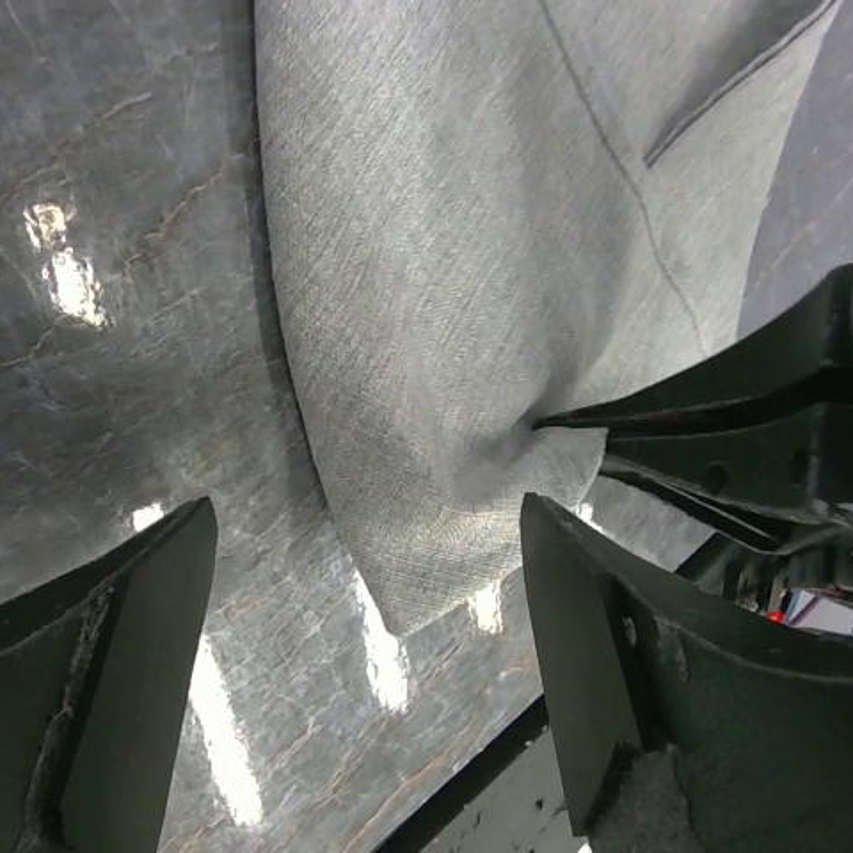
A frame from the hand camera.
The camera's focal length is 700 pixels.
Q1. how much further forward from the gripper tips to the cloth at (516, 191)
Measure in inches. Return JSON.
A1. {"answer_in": 3.8}

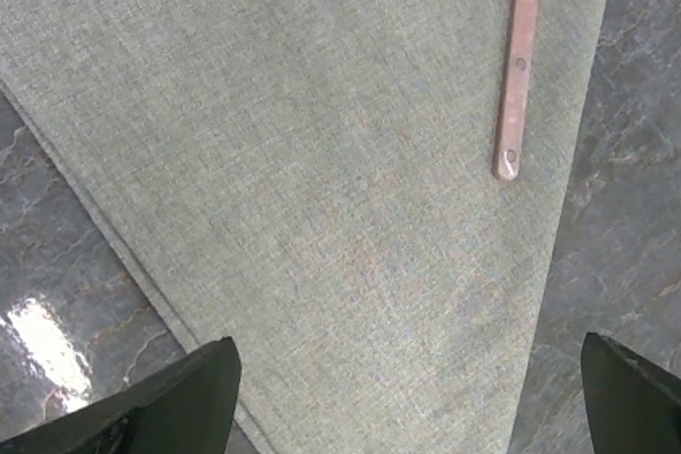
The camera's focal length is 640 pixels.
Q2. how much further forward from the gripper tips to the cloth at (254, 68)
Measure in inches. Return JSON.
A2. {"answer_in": 6.3}

